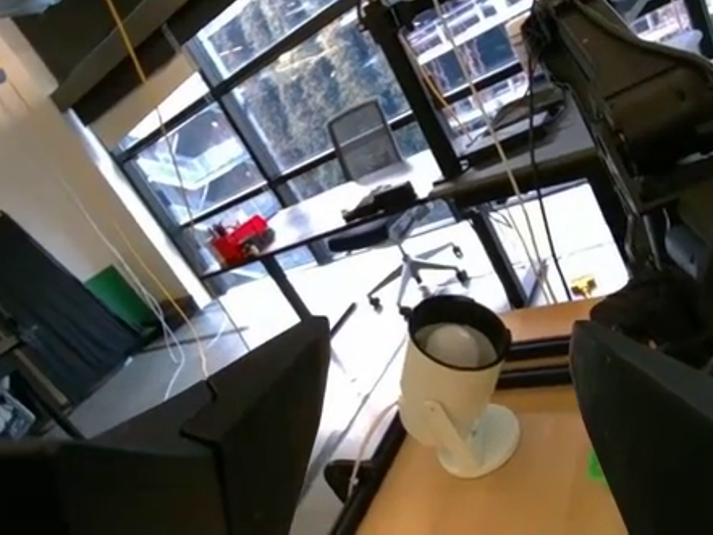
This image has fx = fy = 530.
Distance from the fingertips to the white lamp near column 456, row 351: 17.5 inches.
